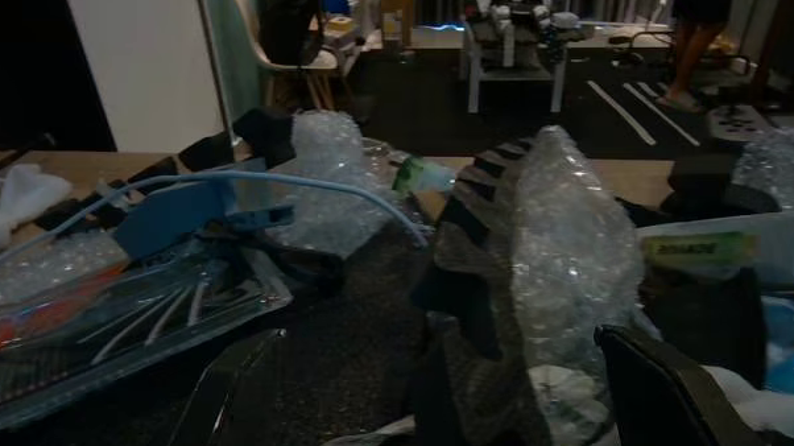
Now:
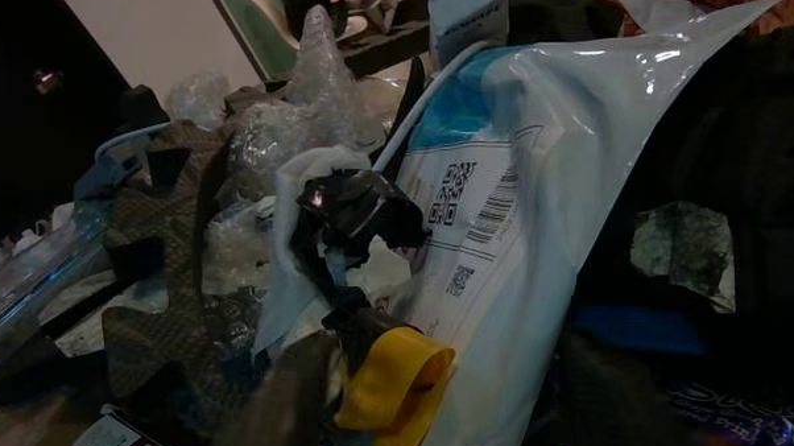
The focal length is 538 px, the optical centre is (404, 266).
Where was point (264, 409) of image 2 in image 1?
on the gripper
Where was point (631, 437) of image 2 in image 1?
on the gripper
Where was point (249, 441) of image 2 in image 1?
on the gripper
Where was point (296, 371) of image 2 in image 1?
on the gripper
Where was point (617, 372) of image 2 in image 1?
on the gripper
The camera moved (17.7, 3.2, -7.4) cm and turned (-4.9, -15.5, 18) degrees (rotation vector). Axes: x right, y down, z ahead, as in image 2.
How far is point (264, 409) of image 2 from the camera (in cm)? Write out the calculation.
Match in image 1: it moves with the camera, so can't triangulate
Depth: about 7.9 cm
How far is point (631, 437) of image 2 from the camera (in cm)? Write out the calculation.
Match in image 1: it moves with the camera, so can't triangulate
Depth: about 7.3 cm
